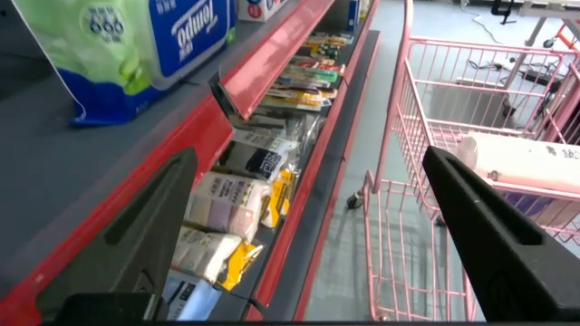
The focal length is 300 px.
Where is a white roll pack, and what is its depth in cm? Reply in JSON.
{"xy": [531, 163], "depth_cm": 42.2}
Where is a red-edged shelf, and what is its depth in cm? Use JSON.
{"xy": [263, 77], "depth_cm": 29.9}
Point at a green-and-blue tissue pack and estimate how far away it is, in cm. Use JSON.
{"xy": [136, 41], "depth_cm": 18.1}
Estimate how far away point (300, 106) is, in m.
0.944
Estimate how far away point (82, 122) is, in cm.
19.9
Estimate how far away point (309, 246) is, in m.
1.032
